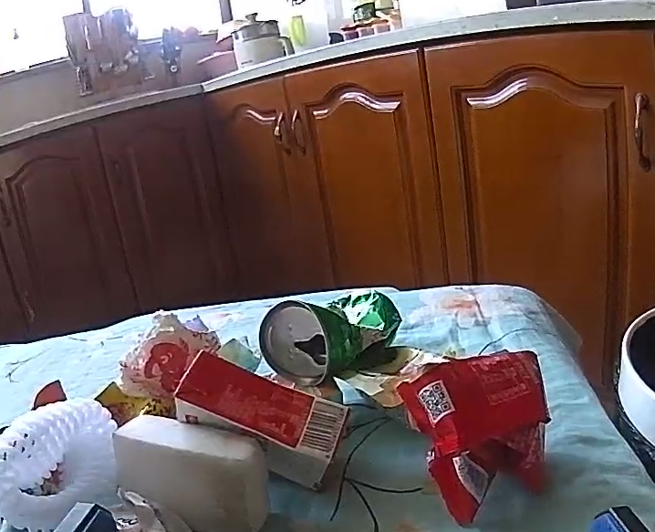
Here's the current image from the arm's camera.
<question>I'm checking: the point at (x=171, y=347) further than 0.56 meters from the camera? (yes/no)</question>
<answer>No</answer>
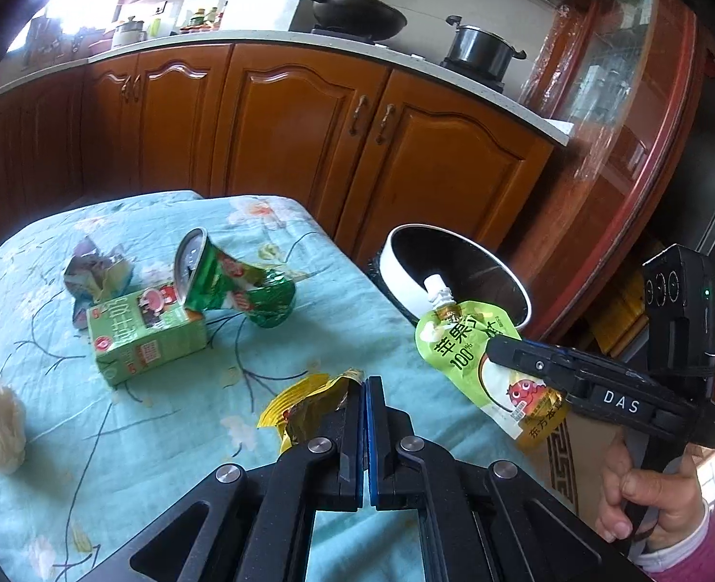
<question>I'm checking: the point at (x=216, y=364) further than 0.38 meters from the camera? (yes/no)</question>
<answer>No</answer>
